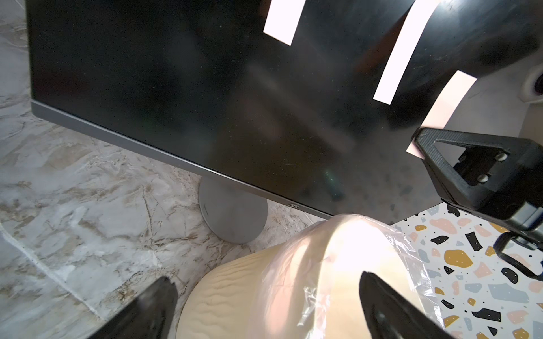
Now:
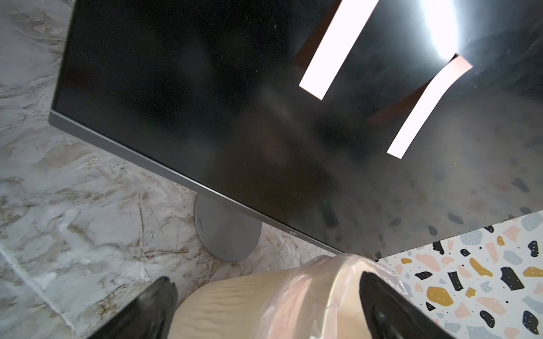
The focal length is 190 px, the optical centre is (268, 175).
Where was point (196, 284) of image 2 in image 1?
[208, 267]
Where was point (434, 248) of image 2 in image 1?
[449, 211]
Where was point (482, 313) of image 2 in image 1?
[504, 270]
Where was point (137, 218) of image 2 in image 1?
[143, 209]
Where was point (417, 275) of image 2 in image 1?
[432, 240]
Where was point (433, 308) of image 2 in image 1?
[452, 270]
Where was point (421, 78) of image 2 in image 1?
[399, 6]
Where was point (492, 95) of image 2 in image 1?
[483, 16]
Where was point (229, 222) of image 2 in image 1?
[234, 206]
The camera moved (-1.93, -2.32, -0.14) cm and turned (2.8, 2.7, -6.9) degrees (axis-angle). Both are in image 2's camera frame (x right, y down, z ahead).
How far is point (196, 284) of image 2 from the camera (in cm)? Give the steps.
In image 1: (208, 267)
Lens distortion: small, but non-square pixels can throw off triangulation
Depth by eye ≈ 36.6 cm
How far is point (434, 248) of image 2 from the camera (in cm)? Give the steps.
In image 1: (449, 211)
Lens distortion: small
With the camera's turn undone = (449, 211) rotated by (-2.8, -2.7, 6.9) degrees = (429, 239)
Parallax in y = 239 - 248 = -9 px, too small to triangulate
Depth by eye ≈ 66.3 cm
